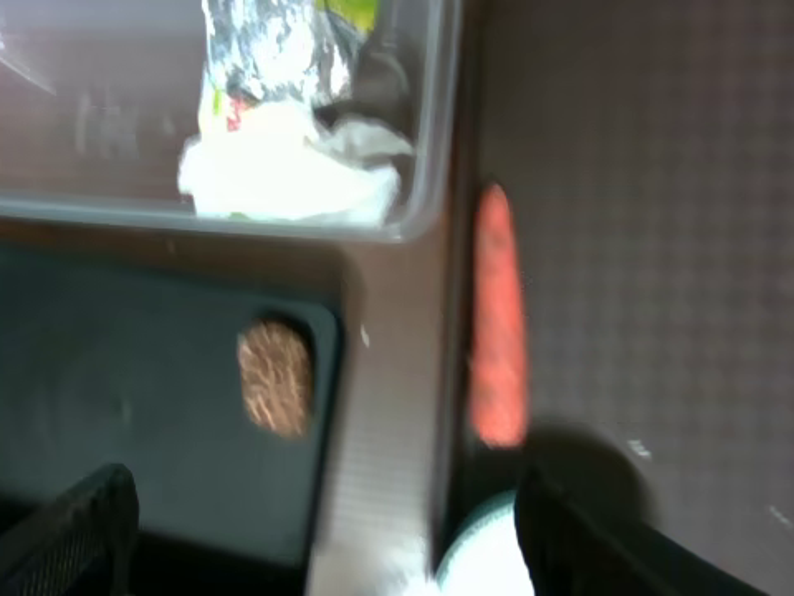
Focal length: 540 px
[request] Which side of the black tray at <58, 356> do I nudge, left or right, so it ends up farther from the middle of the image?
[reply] right
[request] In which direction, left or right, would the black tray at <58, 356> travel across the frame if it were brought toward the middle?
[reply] right
